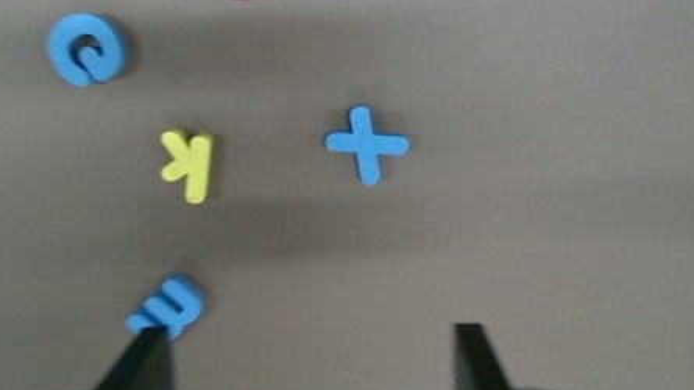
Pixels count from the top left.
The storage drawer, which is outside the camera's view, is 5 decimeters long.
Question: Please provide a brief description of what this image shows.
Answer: Several small, colorful character-shaped pieces lie scattered on a plain grayish-brown surface, with the dark tips of a gripper visible at the bottom edge.

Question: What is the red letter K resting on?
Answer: The K is yellow, not red; it rests on a grayish-brown surface.

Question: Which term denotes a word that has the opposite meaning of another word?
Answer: An antonym.

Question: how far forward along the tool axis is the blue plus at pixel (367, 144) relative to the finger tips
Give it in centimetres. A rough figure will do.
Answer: Approximately 12cm.

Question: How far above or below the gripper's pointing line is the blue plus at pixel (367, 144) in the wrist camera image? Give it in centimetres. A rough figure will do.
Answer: 4cm up.

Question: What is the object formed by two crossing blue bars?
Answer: A blue plus sign.

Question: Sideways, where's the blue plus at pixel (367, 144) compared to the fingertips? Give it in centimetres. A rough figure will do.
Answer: 2cm to the right.

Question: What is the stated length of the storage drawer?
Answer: 5 decimeters.

